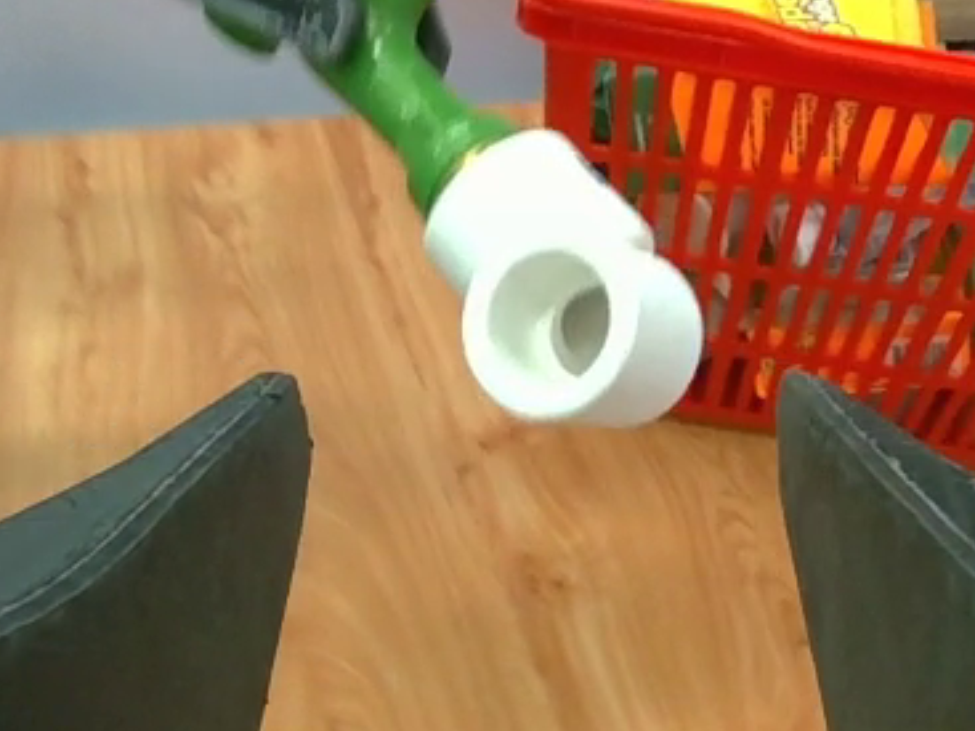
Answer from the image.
Figure out the length of the white elbow fitting at (583, 320).
a) 0.03 m b) 0.06 m
Answer: b
